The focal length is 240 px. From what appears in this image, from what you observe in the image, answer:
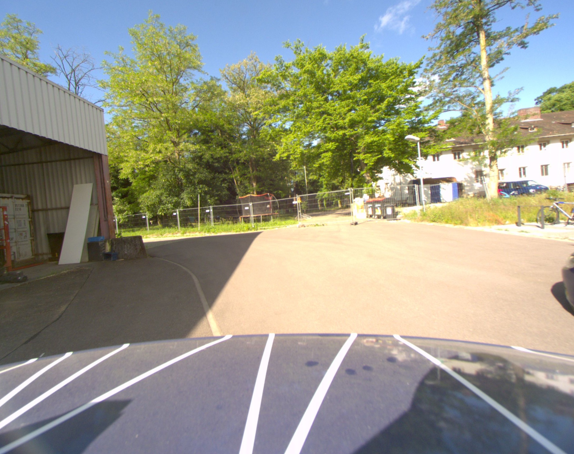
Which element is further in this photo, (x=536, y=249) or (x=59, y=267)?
(x=59, y=267)

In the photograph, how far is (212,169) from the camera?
37.8m

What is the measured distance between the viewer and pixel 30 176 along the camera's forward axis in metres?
8.62

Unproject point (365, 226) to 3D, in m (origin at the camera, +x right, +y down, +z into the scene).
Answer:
(4.03, -0.04, 12.84)

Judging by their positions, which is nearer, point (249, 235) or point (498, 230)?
point (498, 230)

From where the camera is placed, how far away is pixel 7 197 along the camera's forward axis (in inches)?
341

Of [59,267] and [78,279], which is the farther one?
[59,267]

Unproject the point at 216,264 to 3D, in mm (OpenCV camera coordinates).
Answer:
(-2266, 1181, 7634)

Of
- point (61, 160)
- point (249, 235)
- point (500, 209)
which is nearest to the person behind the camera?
point (61, 160)

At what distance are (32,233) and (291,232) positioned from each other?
36.2ft

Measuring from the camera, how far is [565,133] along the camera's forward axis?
34.0 meters

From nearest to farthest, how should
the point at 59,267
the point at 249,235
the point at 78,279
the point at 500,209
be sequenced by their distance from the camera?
the point at 78,279
the point at 59,267
the point at 500,209
the point at 249,235

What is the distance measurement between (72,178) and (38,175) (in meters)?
1.35

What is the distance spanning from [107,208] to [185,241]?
6209mm

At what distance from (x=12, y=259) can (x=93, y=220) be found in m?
2.79

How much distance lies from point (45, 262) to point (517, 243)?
50.8 feet

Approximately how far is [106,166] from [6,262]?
13.8ft

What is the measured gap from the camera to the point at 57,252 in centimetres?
871

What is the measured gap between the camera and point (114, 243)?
8.38 metres

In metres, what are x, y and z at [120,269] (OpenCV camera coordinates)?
(-5.39, 1.36, 7.60)

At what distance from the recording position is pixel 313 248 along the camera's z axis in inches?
323

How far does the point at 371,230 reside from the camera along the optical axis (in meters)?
11.4

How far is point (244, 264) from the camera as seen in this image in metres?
7.37
